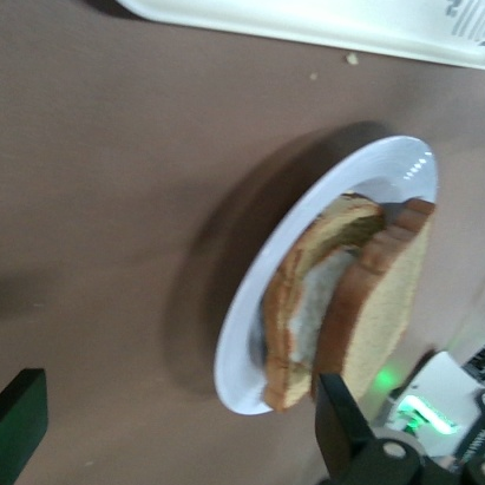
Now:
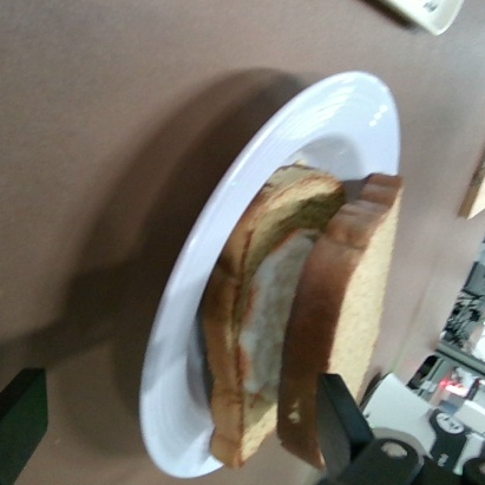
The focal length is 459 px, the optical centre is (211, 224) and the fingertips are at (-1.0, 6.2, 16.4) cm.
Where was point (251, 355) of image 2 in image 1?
[296, 336]
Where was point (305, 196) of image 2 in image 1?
[347, 220]
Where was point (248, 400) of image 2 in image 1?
[292, 367]
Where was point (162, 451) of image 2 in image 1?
[227, 394]
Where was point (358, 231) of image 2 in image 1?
[381, 259]
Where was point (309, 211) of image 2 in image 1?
[351, 231]
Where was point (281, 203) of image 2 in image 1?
[327, 228]
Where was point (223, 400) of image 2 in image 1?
[274, 365]
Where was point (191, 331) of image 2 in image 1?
[254, 313]
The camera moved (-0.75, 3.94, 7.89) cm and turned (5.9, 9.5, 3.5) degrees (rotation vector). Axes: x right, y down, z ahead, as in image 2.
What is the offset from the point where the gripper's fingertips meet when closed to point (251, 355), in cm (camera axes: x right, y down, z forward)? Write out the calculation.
In image 1: (296, 336)
Lens distortion: small
Corrected for the turn = (296, 336) rotated by (-5.9, -9.5, -3.5) degrees = (228, 382)
Disparity in y = 382 − 355 = 27 px
Pixels from centre = 382 − 224 = 158 px
Depth = (focal length × move down − pixels from centre × move ahead) ÷ disparity = (459 × 3.94 − 158 × 7.89) ÷ 27 = (1808.46 − 1246.62) ÷ 27 = 561.84 ÷ 27 = 20.8 cm
Right of the camera = (x − centre x) × depth ÷ focal length = (251 − 211) × 20.8 ÷ 459 = 1.8 cm
Down from the camera = (y − centre y) × depth ÷ focal length = (355 − 224) × 20.8 ÷ 459 = 5.9 cm
From the fingertips = (right, down, depth) − fingertips = (1.8, 5.9, 20.8) − (-1.0, 6.2, 16.4) = (2.8, -0.3, 4.4) cm
Would the fingertips close on that exact spot? no
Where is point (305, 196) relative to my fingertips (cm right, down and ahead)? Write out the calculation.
In image 1: (347, 220)
Lens distortion: small
Corrected for the turn = (347, 220) rotated by (-5.9, -9.5, -3.5) degrees = (269, 261)
Disparity in y = 261 − 196 = 65 px
Pixels from centre = 261 − 224 = 37 px
Depth = (focal length × move down − pixels from centre × move ahead) ÷ disparity = (459 × 3.94 − 37 × 7.89) ÷ 65 = (1808.46 − 291.93) ÷ 65 = 1516.53 ÷ 65 = 23.3 cm
Right of the camera = (x − centre x) × depth ÷ focal length = (305 − 211) × 23.3 ÷ 459 = 4.8 cm
Down from the camera = (y − centre y) × depth ÷ focal length = (196 − 224) × 23.3 ÷ 459 = -1.4 cm
From the fingertips = (right, down, depth) − fingertips = (4.8, -1.4, 23.3) − (-1.0, 6.2, 16.4) = (5.8, -7.6, 6.9) cm
Would the fingertips close on that exact spot? no
